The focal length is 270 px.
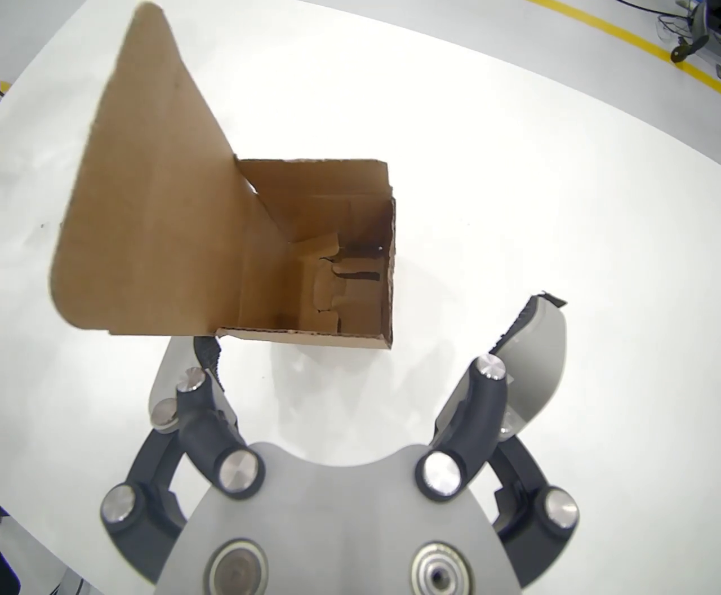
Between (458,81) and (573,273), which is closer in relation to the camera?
(573,273)

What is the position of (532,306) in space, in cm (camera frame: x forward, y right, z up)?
(8.5, 6.0, -0.6)

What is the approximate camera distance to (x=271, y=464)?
60mm

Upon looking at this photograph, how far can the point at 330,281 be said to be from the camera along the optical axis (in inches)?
8.58

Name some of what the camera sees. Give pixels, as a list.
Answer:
- carton (152, 225)

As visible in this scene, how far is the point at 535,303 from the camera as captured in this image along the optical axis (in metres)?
0.084

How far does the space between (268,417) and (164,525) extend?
0.513ft

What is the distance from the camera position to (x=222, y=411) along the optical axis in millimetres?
78

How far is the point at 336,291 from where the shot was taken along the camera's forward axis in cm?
21.7

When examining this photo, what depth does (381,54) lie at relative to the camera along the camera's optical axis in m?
0.272

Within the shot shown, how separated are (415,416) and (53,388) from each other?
0.311 metres

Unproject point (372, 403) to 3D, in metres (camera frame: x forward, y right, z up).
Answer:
(0.208, 0.019, -0.090)

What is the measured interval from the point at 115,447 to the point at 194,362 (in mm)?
212

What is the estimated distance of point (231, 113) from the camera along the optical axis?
0.266 metres

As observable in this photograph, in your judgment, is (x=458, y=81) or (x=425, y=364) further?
(x=458, y=81)

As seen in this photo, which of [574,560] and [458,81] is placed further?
[458,81]

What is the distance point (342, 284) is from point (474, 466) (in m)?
0.167

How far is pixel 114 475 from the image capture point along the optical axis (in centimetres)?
20.7
